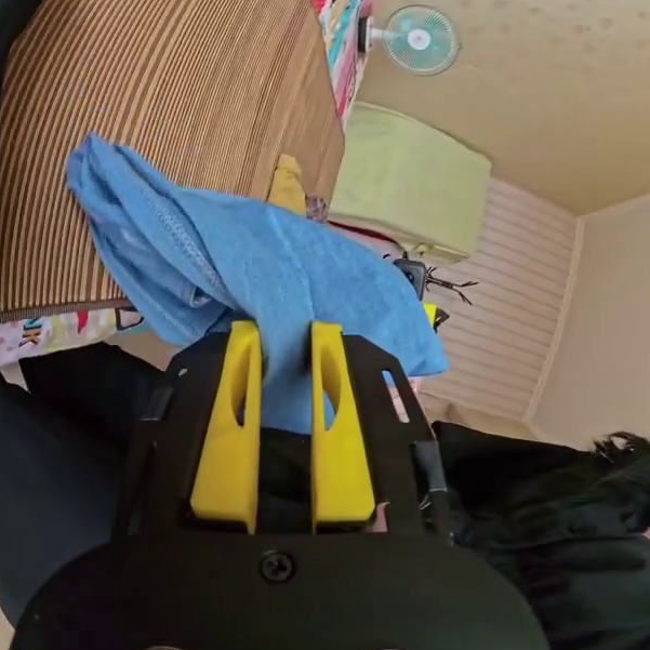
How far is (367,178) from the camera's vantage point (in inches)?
95.51

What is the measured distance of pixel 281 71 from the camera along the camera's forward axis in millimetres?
588

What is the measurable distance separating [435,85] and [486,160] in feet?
3.337

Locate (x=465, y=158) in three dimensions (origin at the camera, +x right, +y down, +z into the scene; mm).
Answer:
(1327, -1519, 2428)

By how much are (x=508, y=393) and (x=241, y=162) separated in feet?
12.046

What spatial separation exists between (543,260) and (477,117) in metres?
1.798

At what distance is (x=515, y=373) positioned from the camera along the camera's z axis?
314.5cm

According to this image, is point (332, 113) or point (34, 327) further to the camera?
point (332, 113)

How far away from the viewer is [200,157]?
0.453 meters

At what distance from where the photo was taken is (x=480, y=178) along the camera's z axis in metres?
2.493

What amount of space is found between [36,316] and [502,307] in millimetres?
3617

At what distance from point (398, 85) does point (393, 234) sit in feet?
4.255

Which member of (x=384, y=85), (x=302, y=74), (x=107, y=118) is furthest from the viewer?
(x=384, y=85)

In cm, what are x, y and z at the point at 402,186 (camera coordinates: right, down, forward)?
(69.3, -119.1, 245.6)

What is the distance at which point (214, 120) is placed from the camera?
443 mm

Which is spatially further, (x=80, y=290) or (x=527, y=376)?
(x=527, y=376)

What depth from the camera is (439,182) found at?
8.093ft

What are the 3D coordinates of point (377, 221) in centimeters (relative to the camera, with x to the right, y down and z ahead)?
(47.2, -89.8, 255.4)

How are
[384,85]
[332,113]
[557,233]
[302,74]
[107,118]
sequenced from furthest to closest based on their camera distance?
[557,233] → [384,85] → [332,113] → [302,74] → [107,118]

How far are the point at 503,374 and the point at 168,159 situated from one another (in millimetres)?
3691

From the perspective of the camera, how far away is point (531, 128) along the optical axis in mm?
1792

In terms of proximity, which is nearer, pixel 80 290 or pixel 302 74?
pixel 80 290

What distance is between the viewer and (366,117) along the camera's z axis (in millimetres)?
2262
